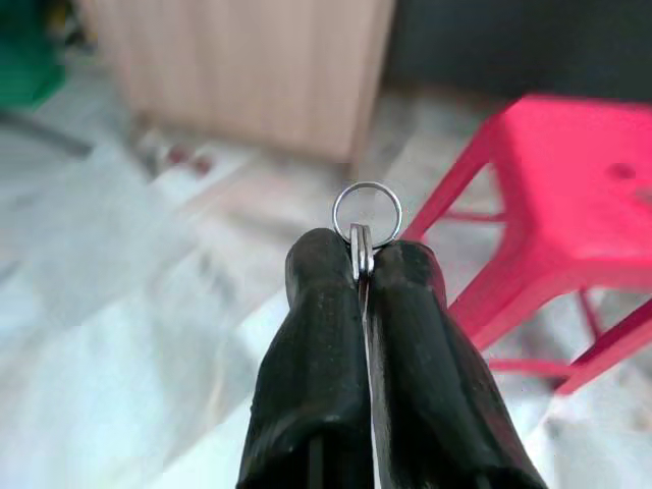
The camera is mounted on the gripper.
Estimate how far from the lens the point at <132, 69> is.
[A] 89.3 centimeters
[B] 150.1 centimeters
A
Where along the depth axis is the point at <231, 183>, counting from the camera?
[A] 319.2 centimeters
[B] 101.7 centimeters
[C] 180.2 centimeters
B
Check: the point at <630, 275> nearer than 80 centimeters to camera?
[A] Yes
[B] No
A
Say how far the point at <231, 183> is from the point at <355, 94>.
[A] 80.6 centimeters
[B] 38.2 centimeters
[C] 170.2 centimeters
B
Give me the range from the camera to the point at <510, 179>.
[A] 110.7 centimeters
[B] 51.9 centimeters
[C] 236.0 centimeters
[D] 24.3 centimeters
B
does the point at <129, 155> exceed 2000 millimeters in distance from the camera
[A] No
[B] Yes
A
